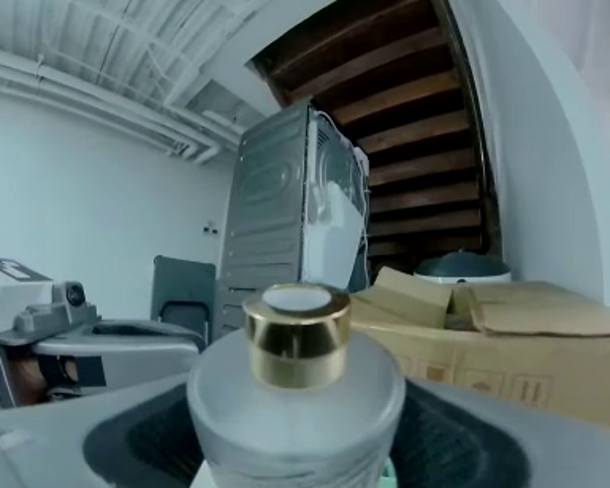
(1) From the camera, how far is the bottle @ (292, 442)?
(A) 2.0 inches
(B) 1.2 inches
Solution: (A)
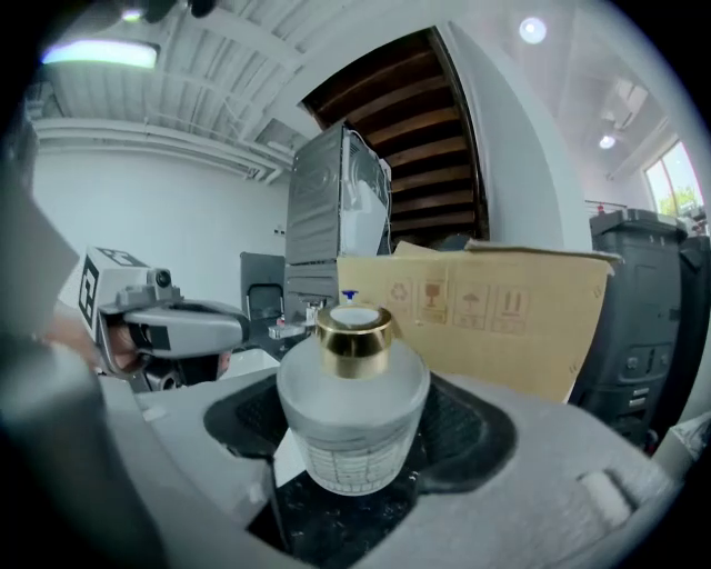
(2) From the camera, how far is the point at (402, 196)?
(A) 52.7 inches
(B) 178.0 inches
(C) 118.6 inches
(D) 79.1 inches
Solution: (D)
